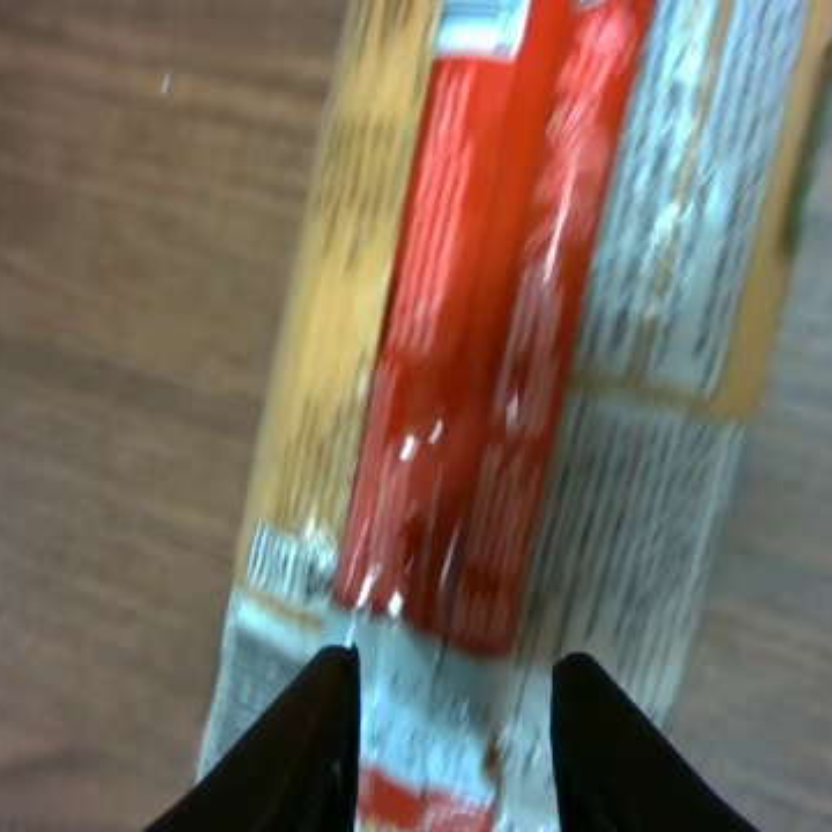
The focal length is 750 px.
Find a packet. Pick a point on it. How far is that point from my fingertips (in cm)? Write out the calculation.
Where the fingertips would meet: at (461, 688), depth ≈ 9.5 cm
Packet: at (544, 266), depth ≈ 10.8 cm
Ahead = object depth - fingertip depth = 10.8 - 9.5 = 1.3 cm
Right of the fingertips ≈ 1.2 cm
Down from the fingertips ≈ -5.6 cm
Total distance = √(ahead² + right² + down²) = √(1.3² + 1.2² + (-5.6)²) = 5.9 cm
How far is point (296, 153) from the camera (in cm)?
15.7
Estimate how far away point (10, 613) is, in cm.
17.5
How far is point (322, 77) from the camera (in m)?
0.155
